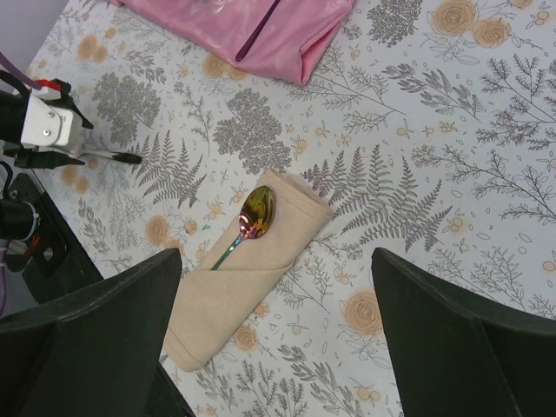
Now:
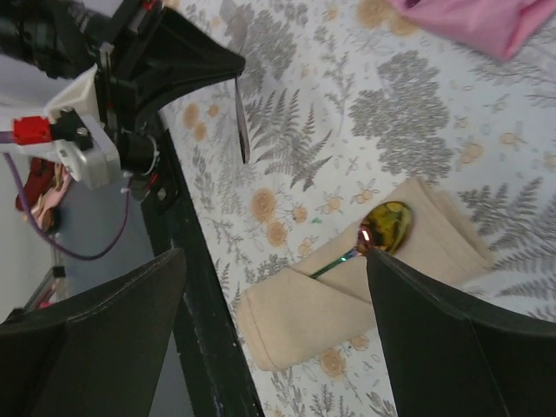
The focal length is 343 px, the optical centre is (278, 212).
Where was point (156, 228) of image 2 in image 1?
[46, 290]
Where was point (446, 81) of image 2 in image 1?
[273, 104]
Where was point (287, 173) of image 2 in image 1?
[173, 197]
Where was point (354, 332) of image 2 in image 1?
[256, 300]
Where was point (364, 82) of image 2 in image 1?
[219, 115]
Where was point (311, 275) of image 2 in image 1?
[211, 268]
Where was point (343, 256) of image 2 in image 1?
[232, 245]
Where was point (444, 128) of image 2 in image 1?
[280, 134]
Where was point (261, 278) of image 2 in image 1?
hidden
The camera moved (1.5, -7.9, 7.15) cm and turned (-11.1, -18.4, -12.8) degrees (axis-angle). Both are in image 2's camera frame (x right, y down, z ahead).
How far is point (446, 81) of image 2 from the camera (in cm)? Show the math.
In image 1: (273, 104)
Lens distortion: small
Corrected for the turn = (273, 104) rotated by (11.1, 18.4, 12.8) degrees = (428, 31)
Shift in y = 31 - 81 = -50 px
Pixels from centre = 31 - 212 = -181 px
Depth = (focal length * move down - pixels from centre * move ahead) / shift = (343 * (-7.9) - (-181) * 7.15) / (-50) = (-2709.7 - (-1294.15)) / (-50) = -1415.55 / (-50) = 28.3 cm
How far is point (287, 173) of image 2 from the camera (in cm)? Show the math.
In image 1: (173, 197)
Lens distortion: small
Corrected for the turn = (173, 197) rotated by (11.1, 18.4, 12.8) degrees = (297, 120)
Shift in y = 120 - 173 = -53 px
Pixels from centre = 120 - 212 = -92 px
Depth = (focal length * move down - pixels from centre * move ahead) / shift = (343 * (-7.9) - (-92) * 7.15) / (-53) = (-2709.7 - (-657.8)) / (-53) = -2051.9 / (-53) = 38.7 cm
